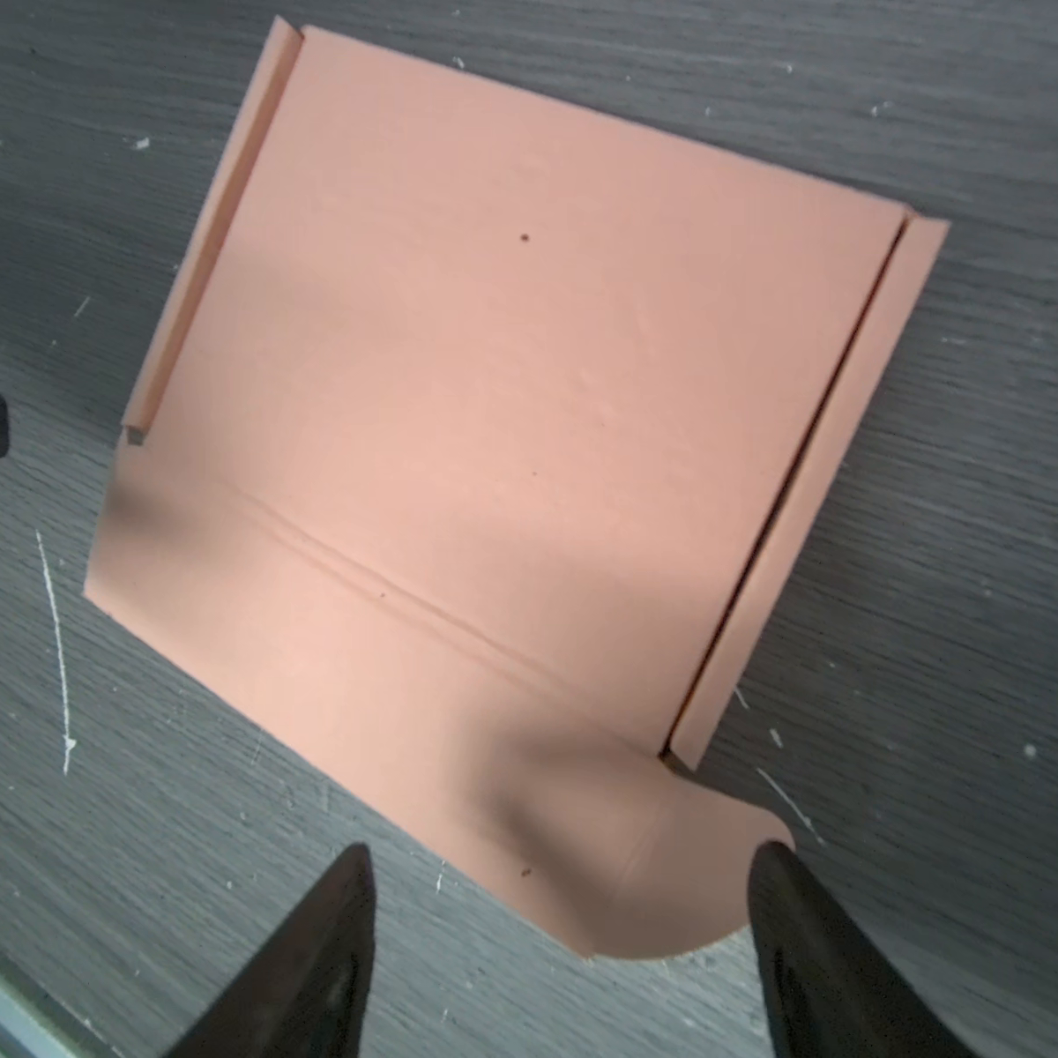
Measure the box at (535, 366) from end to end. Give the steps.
Physical size ≈ 14.1 cm
Opposite edges: (398, 823), (611, 118)
Size in pixels = √((611 - 398)² + (823 - 118)²) = 736 px
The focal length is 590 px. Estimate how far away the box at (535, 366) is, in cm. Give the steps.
Distance = focal length × physical size / size in pixels = 590 × 14.1 / 736 = 11.3 cm
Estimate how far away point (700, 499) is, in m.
0.108
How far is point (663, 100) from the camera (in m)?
0.158
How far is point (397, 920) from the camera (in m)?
0.163
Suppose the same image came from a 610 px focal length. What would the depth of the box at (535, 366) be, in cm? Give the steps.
Distance = focal length × physical size / size in pixels = 610 × 14.1 / 736 = 11.7 cm
